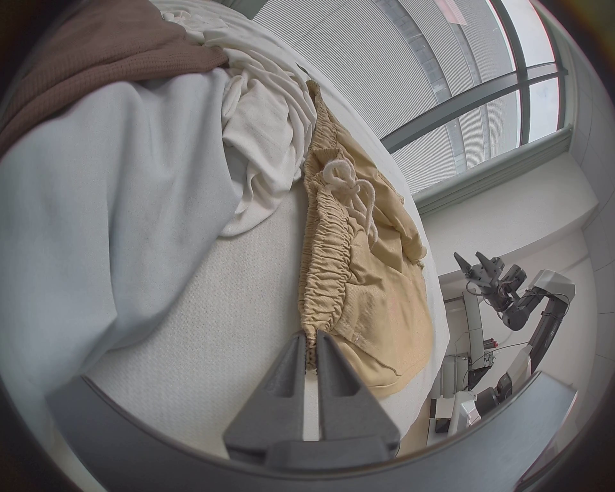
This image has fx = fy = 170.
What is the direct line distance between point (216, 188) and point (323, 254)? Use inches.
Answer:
2.9
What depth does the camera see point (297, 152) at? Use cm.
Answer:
13.0
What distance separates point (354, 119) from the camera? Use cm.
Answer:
50.4
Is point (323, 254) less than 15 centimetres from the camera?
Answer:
Yes.
